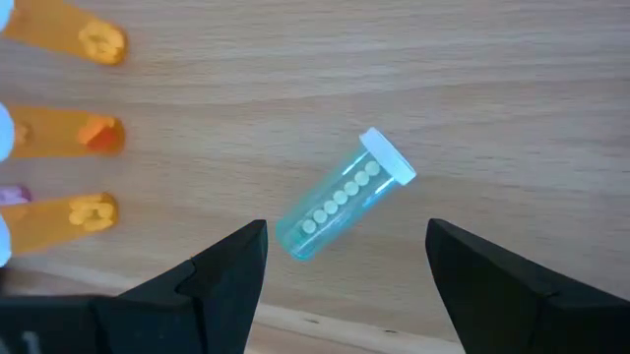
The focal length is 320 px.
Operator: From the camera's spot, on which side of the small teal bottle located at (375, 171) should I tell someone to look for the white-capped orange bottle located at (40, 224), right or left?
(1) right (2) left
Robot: (2)
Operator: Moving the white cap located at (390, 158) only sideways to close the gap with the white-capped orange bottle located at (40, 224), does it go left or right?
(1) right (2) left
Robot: (2)
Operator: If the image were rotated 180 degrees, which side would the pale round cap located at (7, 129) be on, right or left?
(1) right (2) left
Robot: (1)
